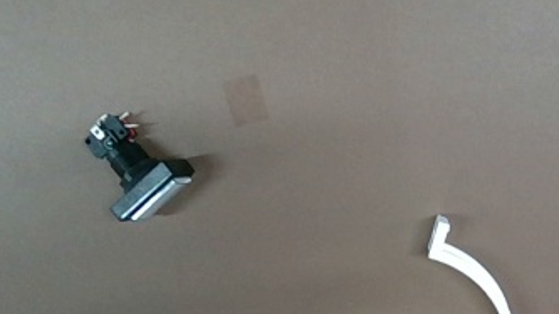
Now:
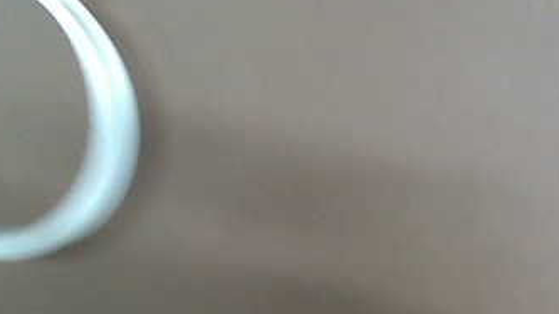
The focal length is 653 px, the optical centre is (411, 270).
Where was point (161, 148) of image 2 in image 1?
out of view
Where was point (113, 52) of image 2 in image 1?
[492, 273]
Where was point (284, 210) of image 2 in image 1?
out of view
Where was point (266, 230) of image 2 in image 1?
out of view
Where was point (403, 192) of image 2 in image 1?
out of view
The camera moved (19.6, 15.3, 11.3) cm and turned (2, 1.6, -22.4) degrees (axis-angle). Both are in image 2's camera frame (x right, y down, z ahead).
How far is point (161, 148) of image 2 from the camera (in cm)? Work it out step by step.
Same point in image 1: out of view, so can't triangulate
Depth ~ 36.4 cm
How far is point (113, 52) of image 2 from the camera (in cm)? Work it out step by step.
Same point in image 1: (492, 273)
Lens distortion: small
Without the rotation = (492, 273) rotated by (-2, -1.6, 22.4) degrees = (462, 322)
Disparity in x = 462 - 113 = 349 px
Pixels from centre = 462 - 411 = 51 px
Depth = (focal length * move right - pixels from centre * move ahead) / disparity = (653 * 19.6 - 51 * 11.3) / 349 = (12798.8 - 576.3) / 349 = 12222.5 / 349 = 35.0 cm
